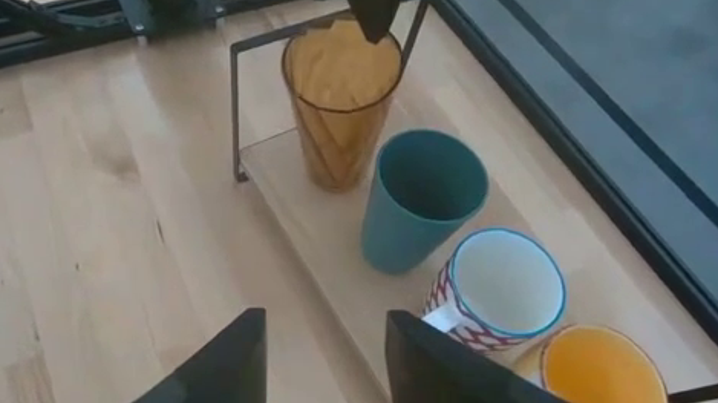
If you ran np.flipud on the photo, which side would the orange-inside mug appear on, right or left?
right

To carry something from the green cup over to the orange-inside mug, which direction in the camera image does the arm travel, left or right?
right

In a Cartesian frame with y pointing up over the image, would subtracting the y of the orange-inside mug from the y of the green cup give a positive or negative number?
positive

